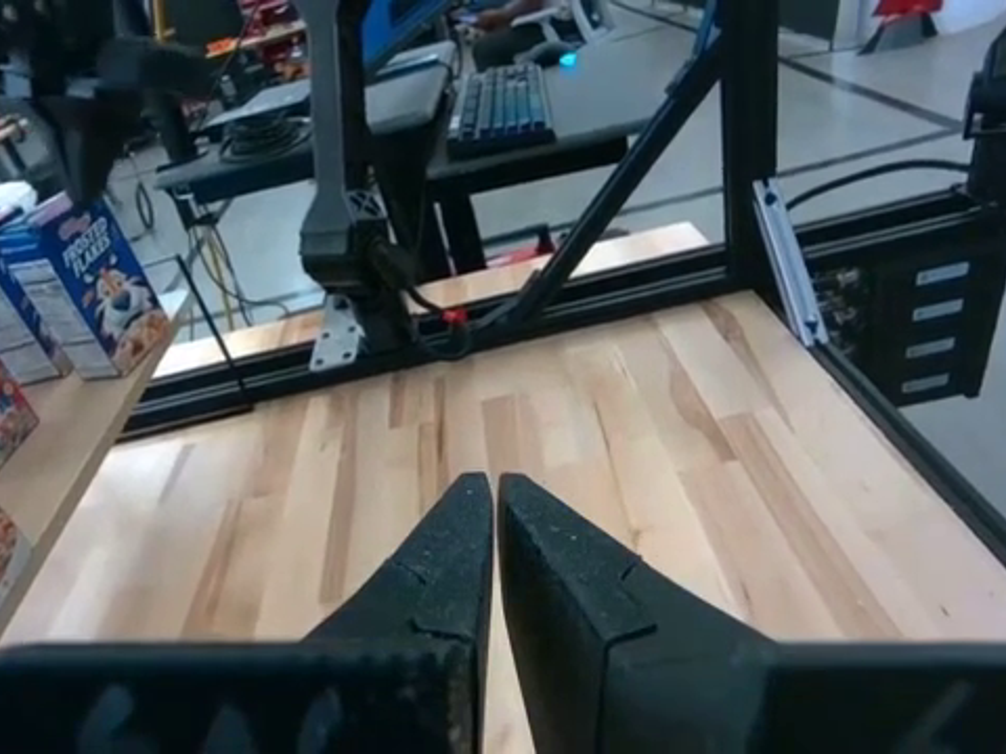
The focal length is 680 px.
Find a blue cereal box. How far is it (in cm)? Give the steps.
Location: (74, 264)
Opposite edges: (37, 208), (140, 361)
Span in pixels = √((140 − 37)² + (361 − 208)²) = 184 px
True span ≈ 12.9 cm
Depth = focal length × true span ÷ span in pixels = 680 × 12.9 ÷ 184 = 47.7 cm
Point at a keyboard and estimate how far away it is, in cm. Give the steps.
Location: (501, 112)
Opposite edges: (451, 118), (546, 100)
Span in pixels = √((546 − 451)² + (118 − 100)²) = 97 px
True span ≈ 15.2 cm
Depth = focal length × true span ÷ span in pixels = 680 × 15.2 ÷ 97 = 106.6 cm
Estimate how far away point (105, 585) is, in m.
0.54
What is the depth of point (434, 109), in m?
1.06
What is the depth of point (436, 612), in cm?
6.2
